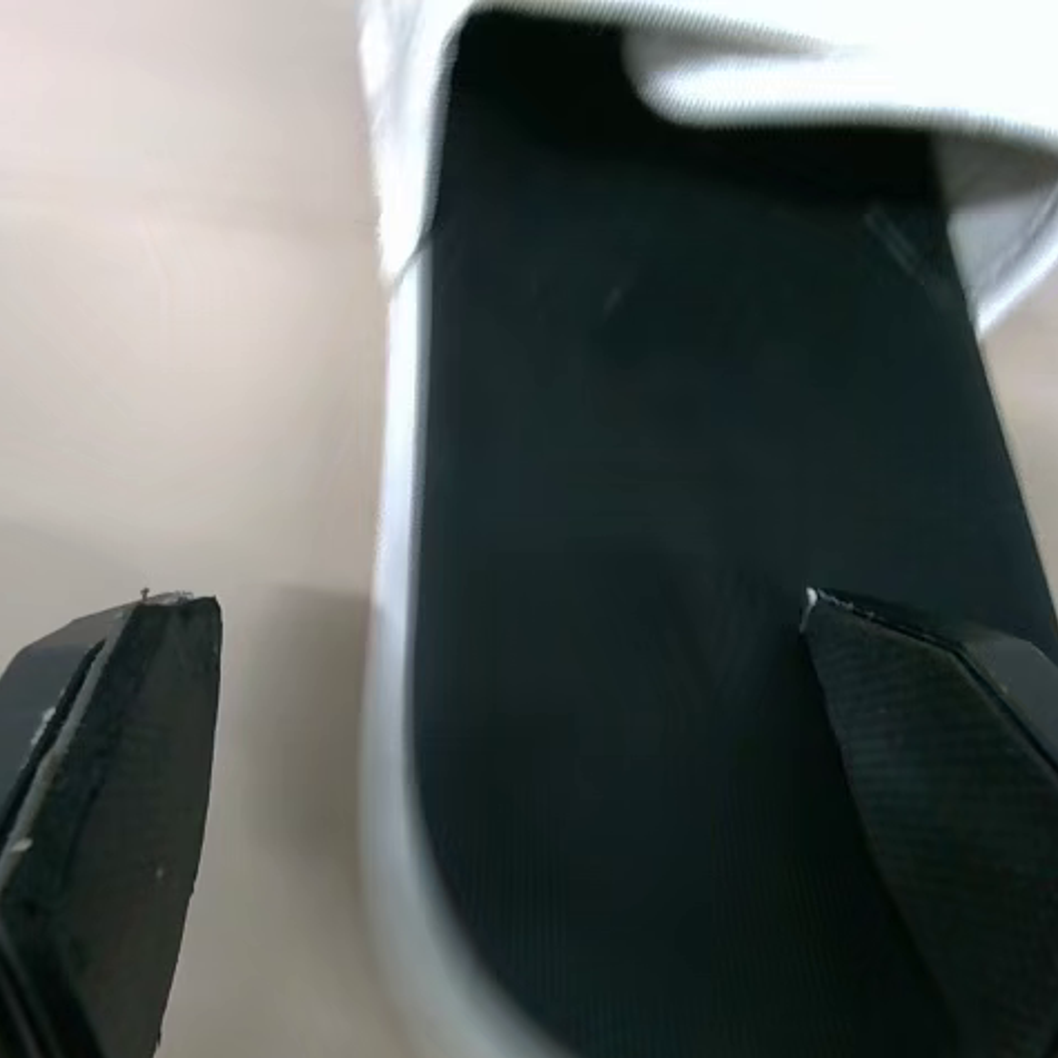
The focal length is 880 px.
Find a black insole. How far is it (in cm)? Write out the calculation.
Position in the image: (631, 479)
Edge pixels: (422, 537), (1036, 556)
Size in pixels = sqrt((1036 - 422)^2 + (556 - 537)^2) = 614 px
Real size: about 8.0 cm
Depth = focal length * real size / size in pixels = 880 * 8.0 / 614 = 11.5 cm
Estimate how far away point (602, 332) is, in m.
0.12
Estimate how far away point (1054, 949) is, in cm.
6.3
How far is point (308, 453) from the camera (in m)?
0.12
